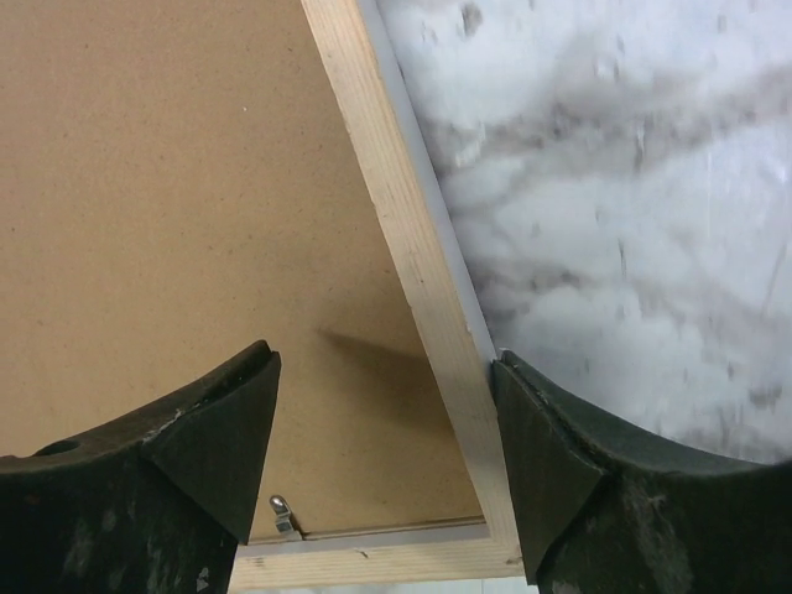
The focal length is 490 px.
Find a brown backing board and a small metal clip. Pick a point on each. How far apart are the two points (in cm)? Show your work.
Brown backing board: at (188, 217), depth ≈ 17.6 cm
Small metal clip: at (287, 526), depth ≈ 19.4 cm
Gap across the image ≈ 12.6 cm
Depth gap = 19.4 - 17.6 = 1.8 cm
Total distance = √(gap across the image² + depth gap²) = √(12.6² + 1.8²) = 12.7 cm
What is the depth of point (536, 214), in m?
0.147
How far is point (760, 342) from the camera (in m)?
0.136
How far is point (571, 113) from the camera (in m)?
0.138
